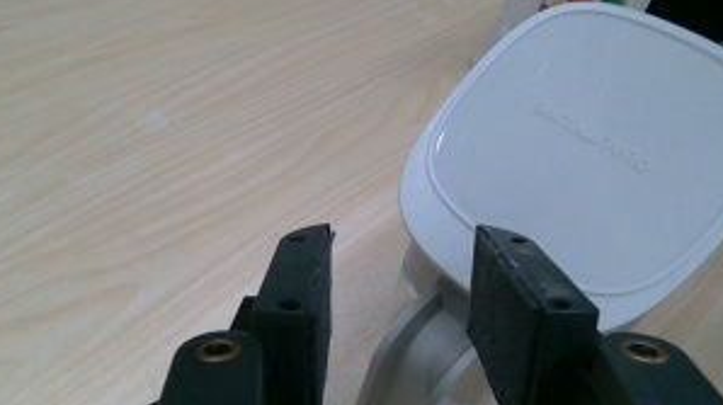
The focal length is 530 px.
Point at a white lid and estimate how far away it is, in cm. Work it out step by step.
Pixel: (602, 141)
Edges: (473, 71), (704, 255)
Apparent size = √((704 − 473)² + (255 − 71)²) = 295 px
Physical size ≈ 7.3 cm
Depth = focal length × physical size / apparent size = 530 × 7.3 / 295 = 13.1 cm
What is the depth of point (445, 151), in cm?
12.9
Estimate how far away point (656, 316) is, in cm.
26.7
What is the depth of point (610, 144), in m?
0.136
